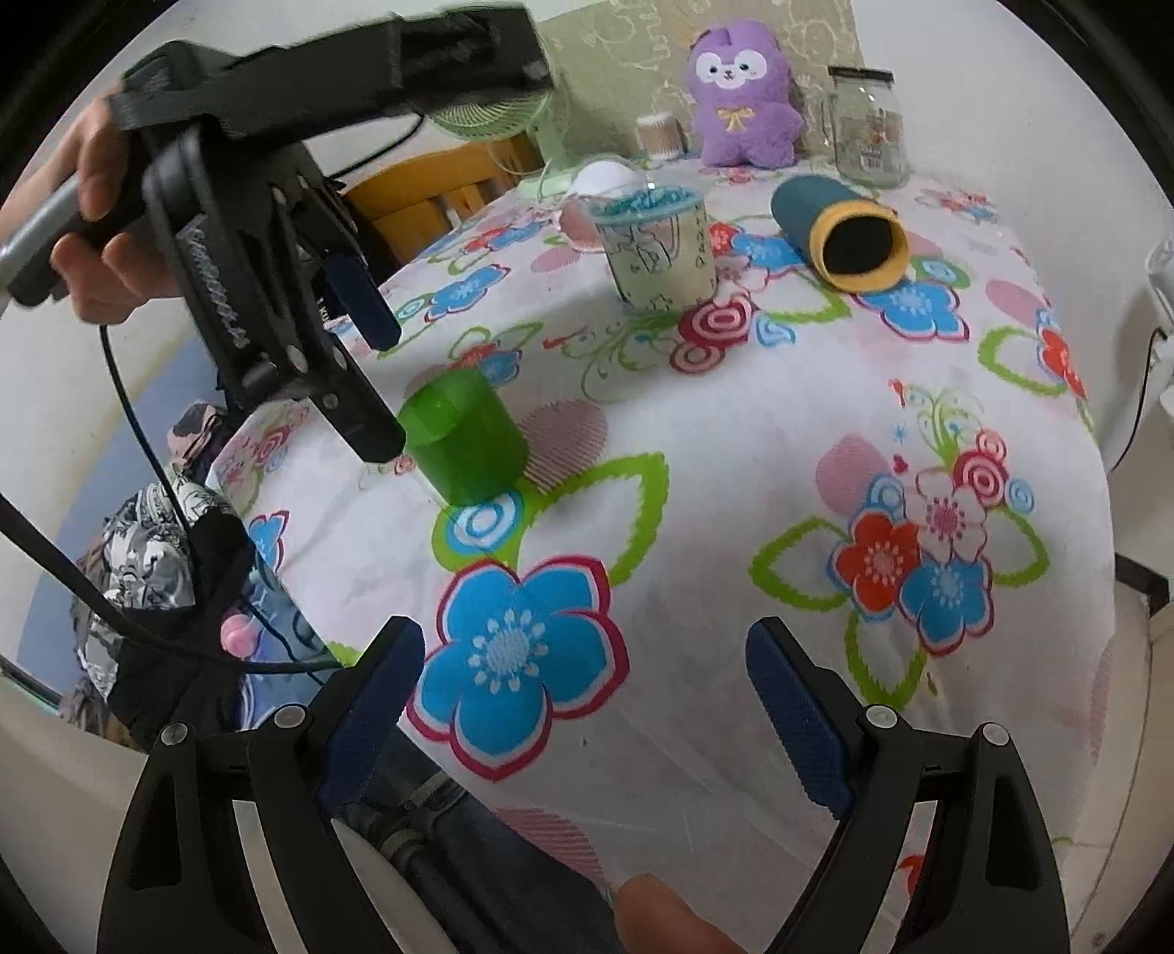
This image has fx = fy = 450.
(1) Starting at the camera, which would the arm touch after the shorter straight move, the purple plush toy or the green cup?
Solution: the green cup
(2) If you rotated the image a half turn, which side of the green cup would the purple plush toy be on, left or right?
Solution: left
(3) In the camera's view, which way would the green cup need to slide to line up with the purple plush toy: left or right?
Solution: right
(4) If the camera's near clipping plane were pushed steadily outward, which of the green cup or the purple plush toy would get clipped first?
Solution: the green cup
